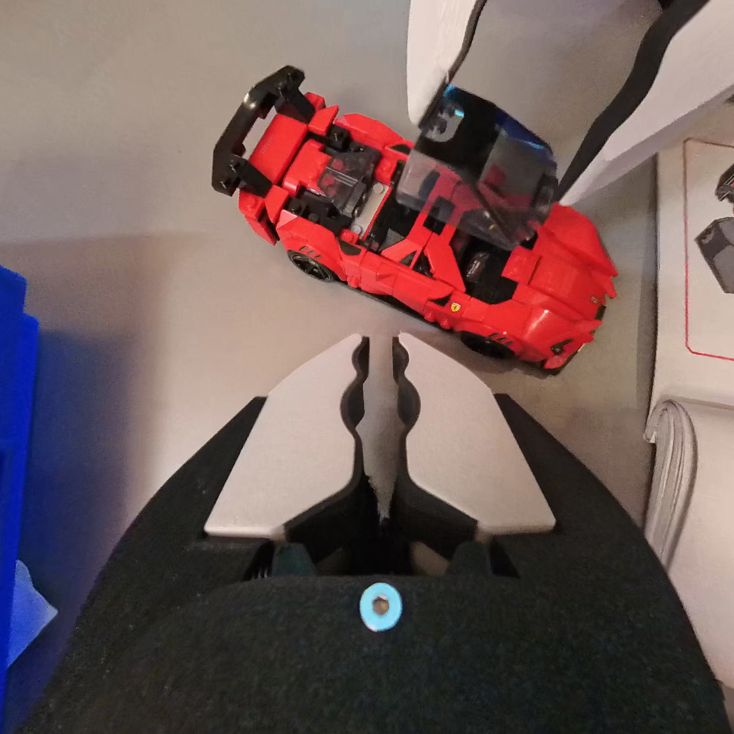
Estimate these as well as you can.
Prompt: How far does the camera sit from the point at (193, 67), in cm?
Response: Approx. 20.0 centimetres.

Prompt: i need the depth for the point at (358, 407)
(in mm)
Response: Approx. 106 millimetres.

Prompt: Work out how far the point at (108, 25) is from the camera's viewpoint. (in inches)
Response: Approx. 8.1 inches.

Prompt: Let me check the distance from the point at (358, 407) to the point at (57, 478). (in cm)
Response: Approx. 15.2 centimetres.

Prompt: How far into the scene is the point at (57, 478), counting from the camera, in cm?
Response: Approx. 16.4 centimetres.

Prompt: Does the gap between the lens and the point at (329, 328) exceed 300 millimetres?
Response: Nope.

